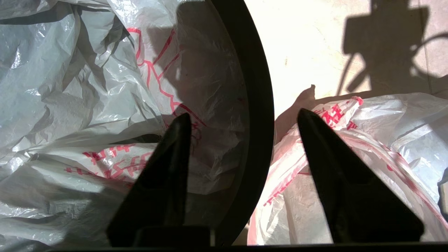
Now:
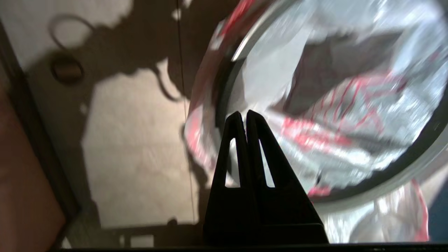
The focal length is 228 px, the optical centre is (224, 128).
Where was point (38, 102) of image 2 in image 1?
out of view
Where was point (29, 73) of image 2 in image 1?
out of view
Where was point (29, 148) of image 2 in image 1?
out of view
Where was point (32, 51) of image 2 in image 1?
out of view
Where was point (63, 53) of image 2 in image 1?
out of view
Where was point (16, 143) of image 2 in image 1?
out of view
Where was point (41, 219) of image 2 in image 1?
out of view
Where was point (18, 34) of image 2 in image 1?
out of view
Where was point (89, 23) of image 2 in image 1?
out of view
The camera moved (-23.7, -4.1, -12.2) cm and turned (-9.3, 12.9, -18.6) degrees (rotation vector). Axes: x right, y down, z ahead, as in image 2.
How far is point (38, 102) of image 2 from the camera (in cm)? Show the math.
In image 1: out of view, so can't triangulate
Depth ≈ 46.7 cm
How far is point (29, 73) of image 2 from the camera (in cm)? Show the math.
In image 1: out of view, so can't triangulate
Depth ≈ 44.0 cm
